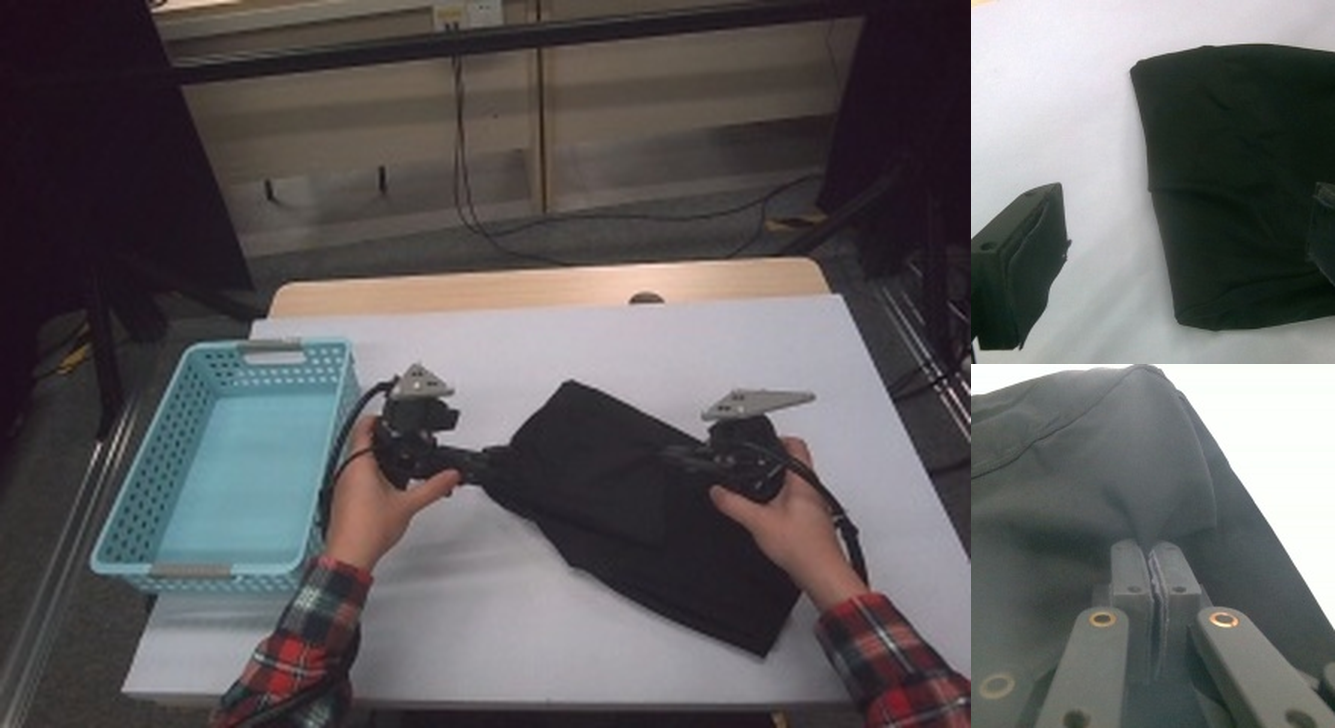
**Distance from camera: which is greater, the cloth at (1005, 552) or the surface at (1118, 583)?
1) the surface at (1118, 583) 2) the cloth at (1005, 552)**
2

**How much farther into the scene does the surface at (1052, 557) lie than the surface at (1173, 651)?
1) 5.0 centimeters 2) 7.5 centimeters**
1

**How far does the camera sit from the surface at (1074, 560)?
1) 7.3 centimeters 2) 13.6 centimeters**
2

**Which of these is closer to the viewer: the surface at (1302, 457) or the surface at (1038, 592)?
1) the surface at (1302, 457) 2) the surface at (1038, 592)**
2

